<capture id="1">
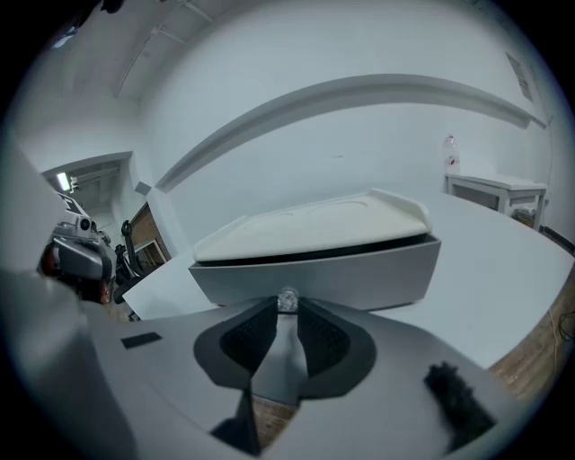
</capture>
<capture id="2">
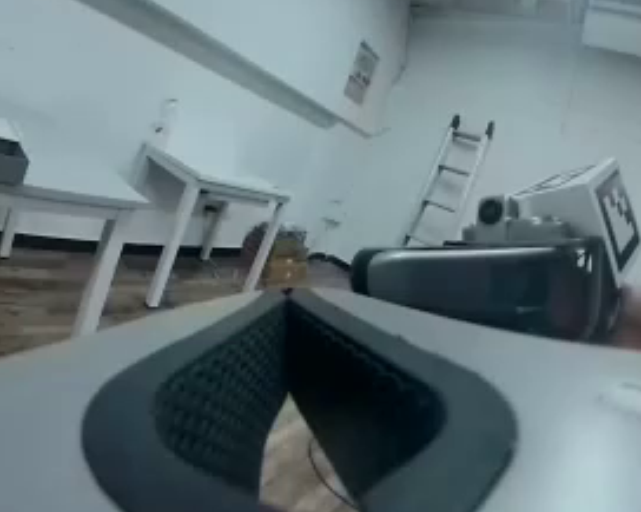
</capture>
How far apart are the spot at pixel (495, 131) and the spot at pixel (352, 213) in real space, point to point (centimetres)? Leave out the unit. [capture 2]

166.3

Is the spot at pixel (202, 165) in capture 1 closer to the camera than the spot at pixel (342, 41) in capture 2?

yes

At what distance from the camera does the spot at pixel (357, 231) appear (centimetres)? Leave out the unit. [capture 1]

10.5

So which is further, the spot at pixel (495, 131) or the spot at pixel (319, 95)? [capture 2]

spot at pixel (495, 131)

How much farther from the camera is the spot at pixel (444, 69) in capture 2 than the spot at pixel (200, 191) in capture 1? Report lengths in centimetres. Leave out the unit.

185.0

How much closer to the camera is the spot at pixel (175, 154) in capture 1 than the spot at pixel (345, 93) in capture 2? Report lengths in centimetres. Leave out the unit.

175.0

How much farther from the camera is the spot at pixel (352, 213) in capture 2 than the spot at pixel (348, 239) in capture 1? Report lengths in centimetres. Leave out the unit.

368.4

